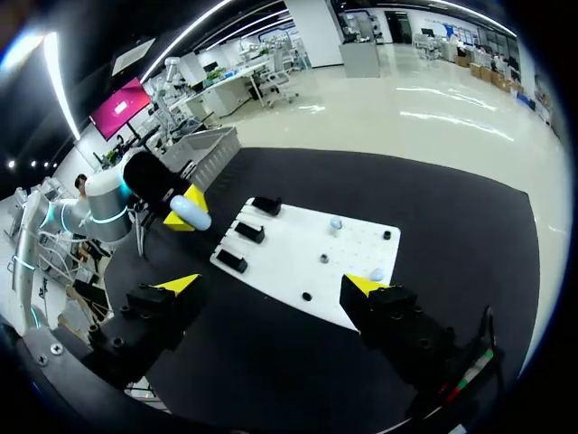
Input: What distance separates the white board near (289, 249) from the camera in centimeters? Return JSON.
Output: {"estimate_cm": 29.7}
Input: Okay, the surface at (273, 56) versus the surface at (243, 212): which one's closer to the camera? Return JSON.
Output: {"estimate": "surface at (243, 212)"}
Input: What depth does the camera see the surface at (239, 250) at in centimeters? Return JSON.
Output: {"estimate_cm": 32.9}
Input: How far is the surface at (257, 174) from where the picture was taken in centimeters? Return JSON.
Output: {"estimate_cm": 45.6}
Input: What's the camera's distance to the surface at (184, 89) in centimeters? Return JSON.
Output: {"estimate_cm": 268.4}
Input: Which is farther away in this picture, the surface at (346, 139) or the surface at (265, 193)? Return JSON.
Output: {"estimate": "surface at (346, 139)"}
